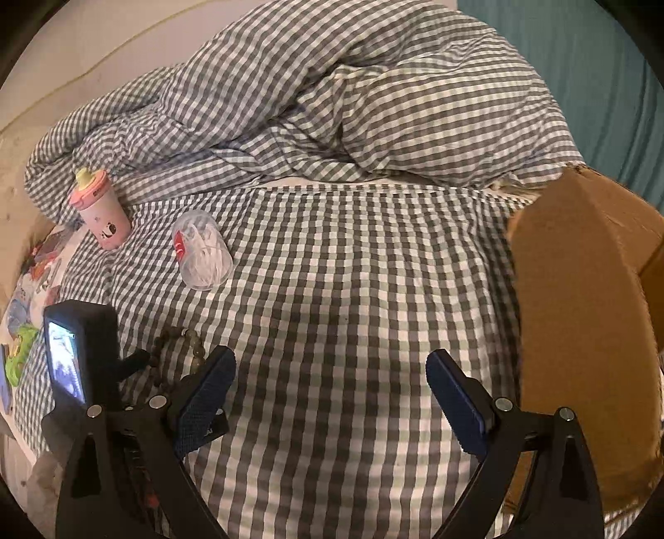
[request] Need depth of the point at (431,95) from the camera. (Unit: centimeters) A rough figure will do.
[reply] Somewhere near 25 cm.
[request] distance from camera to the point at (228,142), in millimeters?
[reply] Looks like 351 mm.
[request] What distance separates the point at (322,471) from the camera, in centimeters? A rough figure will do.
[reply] Roughly 15 cm.
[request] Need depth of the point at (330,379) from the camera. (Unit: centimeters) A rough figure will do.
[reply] Roughly 20 cm.
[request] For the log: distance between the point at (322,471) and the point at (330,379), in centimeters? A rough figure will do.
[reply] It's about 8 cm.
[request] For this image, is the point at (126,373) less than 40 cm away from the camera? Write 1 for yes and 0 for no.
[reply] 1
